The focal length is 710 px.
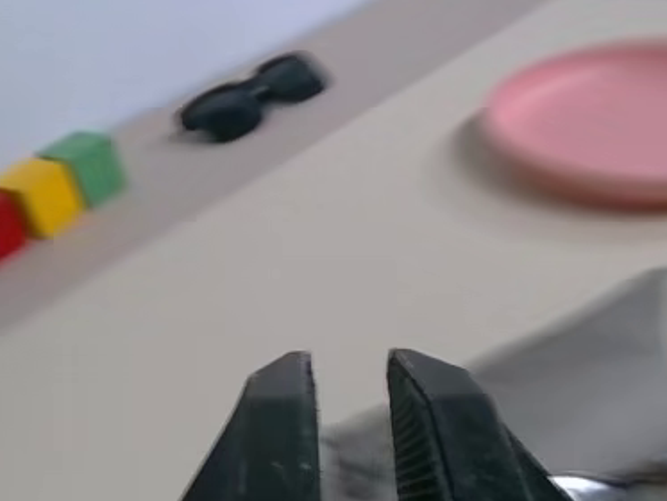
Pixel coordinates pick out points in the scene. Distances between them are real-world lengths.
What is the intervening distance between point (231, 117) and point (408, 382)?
0.50 m

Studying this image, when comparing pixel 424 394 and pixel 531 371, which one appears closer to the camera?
pixel 424 394

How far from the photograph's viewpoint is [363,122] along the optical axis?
1.773 ft

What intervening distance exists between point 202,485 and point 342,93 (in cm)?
55.0

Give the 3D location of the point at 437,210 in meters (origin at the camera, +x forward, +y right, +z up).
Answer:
(0.419, 0.059, 0.023)

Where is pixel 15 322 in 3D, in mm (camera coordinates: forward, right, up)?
(400, -187, -42)

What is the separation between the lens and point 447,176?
0.45m

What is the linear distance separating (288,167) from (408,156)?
0.275ft

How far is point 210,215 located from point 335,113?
0.16 m

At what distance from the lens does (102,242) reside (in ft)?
1.51

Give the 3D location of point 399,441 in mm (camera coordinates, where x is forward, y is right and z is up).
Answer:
(85, 8, -23)

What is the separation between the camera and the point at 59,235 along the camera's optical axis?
48.0 centimetres

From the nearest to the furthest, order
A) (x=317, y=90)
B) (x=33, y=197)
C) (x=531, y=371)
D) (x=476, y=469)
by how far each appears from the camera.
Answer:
(x=476, y=469), (x=531, y=371), (x=33, y=197), (x=317, y=90)

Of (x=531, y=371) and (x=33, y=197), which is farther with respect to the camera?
(x=33, y=197)

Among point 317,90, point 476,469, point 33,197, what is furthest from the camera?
point 317,90

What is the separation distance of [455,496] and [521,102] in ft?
1.56

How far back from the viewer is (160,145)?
574 millimetres

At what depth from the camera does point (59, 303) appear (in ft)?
1.34

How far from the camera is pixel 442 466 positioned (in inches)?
2.69

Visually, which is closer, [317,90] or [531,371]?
[531,371]

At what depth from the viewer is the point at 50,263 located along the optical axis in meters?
0.45

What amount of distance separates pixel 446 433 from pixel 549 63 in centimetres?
50.6

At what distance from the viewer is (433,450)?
0.07 m
